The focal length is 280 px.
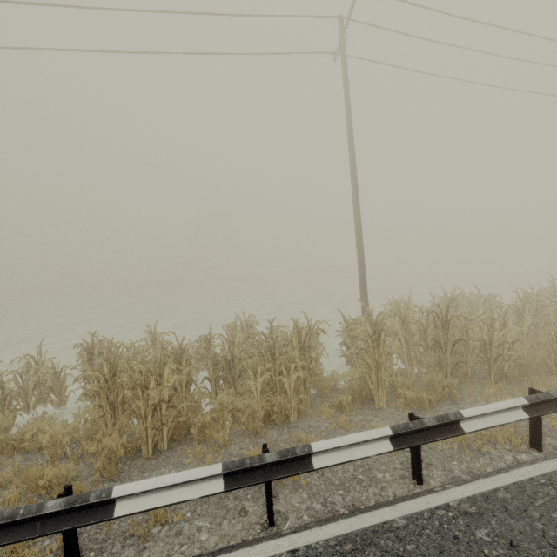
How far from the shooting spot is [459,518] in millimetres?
3012

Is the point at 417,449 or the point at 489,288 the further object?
the point at 489,288

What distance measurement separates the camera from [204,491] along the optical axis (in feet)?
9.37

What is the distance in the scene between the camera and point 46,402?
7129mm

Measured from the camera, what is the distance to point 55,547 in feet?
10.3

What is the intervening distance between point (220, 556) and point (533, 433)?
15.2 feet

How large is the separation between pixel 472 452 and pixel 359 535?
2456mm

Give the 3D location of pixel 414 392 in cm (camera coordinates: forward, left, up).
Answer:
(564, -276, -232)

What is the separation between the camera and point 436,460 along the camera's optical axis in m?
4.10

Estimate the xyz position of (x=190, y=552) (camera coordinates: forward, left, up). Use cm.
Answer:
(299, 95, -294)

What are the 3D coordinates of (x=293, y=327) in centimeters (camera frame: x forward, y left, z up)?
(742, -41, -131)

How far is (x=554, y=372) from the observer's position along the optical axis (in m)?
6.52

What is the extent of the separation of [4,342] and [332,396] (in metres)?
22.5

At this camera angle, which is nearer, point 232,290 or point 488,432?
point 488,432

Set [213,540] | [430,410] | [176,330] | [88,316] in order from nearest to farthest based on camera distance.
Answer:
1. [213,540]
2. [430,410]
3. [176,330]
4. [88,316]

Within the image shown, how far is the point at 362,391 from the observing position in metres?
5.98

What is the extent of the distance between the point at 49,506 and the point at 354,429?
430 cm

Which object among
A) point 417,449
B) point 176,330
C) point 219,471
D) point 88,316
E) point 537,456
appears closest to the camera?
point 219,471

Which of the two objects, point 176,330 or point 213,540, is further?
point 176,330

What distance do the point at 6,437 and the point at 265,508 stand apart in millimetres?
5024
